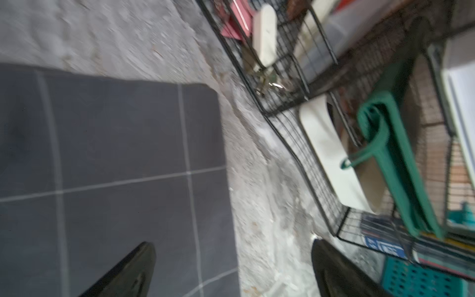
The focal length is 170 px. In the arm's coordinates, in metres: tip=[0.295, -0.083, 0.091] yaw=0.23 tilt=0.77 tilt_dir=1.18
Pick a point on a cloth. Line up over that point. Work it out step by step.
Cloth: at (115, 154)
Where the gripper would land: (193, 215)
Error right in the image ~ -0.068 m
Error up in the image ~ 0.053 m
Image right, in the arm's axes = (cos(yaw), sin(yaw)) = (cos(0.23), sin(0.23)) = (0.974, 0.228)
Image up, in the arm's axes = (-sin(yaw), cos(yaw)) = (-0.228, 0.974)
Move = error right * image right + error up * image up = -0.068 * (0.974, 0.228) + 0.053 * (-0.228, 0.974) = (-0.078, 0.036) m
Goal = tip + move = (0.295, -0.083) + (-0.078, 0.036) = (0.217, -0.047) m
Distance to move = sqrt((-0.078)**2 + 0.036**2) = 0.086 m
Lined up before the move (within 0.02 m)? 0.086 >= 0.02, so no
